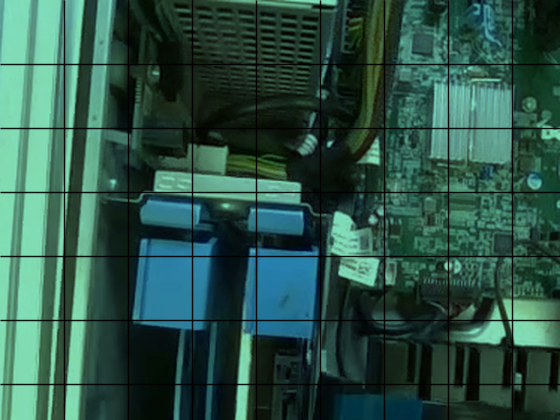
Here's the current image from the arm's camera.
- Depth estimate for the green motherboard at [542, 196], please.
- 12.7 in
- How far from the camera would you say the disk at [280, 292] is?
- 7.0 in
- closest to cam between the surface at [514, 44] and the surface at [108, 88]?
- The surface at [108, 88]
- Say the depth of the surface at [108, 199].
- 7.0 in
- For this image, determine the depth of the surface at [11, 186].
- 13.6 in
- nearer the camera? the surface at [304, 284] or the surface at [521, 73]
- The surface at [304, 284]
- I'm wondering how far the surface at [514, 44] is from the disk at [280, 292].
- 9.2 in
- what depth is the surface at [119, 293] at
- 7.4 in
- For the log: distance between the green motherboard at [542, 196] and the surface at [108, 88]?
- 9.7 in
